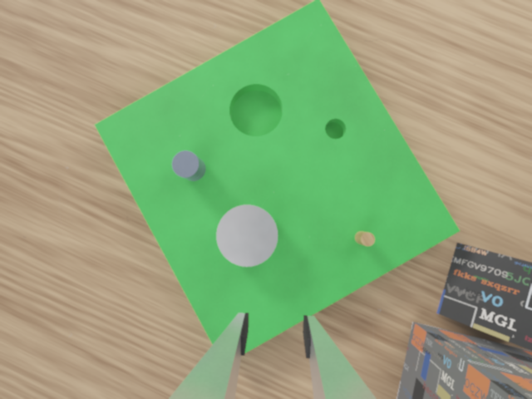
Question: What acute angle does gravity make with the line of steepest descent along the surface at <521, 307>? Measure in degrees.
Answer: 57 degrees

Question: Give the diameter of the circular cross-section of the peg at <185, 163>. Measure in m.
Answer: 0.016 metres

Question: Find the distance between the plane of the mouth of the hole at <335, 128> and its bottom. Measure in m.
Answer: 0.008 metres

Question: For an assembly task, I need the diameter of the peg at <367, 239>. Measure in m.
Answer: 0.008 metres

